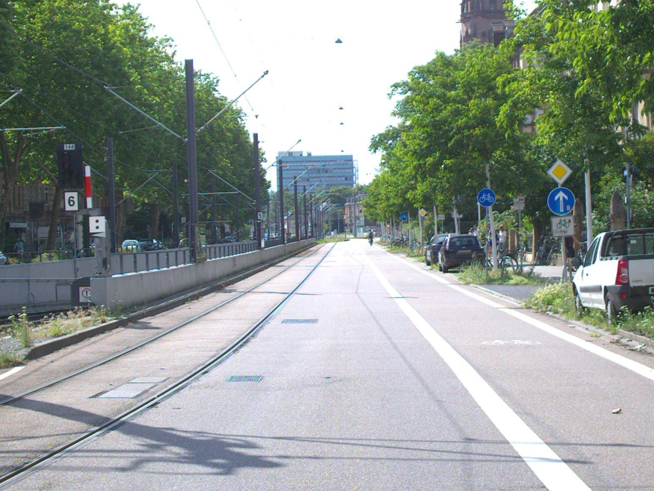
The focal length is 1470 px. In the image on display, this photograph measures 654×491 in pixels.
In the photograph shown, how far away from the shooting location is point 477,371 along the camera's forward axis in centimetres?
1622

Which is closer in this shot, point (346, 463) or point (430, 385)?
point (346, 463)

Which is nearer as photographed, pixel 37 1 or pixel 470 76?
pixel 470 76

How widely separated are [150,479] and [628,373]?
322 inches

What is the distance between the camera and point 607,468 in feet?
31.1

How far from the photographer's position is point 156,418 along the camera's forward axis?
1228 centimetres

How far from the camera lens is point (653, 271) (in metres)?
22.2

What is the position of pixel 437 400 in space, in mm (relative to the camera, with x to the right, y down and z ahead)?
(1021, 1422, 13531)

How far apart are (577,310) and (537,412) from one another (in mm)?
15166

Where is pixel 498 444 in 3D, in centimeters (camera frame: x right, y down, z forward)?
(123, 142, 1053)

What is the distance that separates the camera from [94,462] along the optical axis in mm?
9938

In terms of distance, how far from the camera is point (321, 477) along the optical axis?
30.2ft

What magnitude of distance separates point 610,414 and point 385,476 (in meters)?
3.83

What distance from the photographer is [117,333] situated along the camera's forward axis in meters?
23.5

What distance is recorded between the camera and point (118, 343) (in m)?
21.3

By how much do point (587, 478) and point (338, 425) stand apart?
117 inches

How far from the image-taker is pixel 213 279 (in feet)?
150

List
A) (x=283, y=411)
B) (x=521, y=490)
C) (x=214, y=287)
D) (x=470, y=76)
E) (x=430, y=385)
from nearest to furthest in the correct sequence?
(x=521, y=490) < (x=283, y=411) < (x=430, y=385) < (x=214, y=287) < (x=470, y=76)

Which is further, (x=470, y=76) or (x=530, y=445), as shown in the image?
(x=470, y=76)

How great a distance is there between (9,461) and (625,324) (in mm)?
13886

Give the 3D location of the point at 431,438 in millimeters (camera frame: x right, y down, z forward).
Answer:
(779, 1428, 10945)

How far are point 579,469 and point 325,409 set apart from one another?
387cm

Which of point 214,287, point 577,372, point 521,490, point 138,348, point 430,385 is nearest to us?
point 521,490
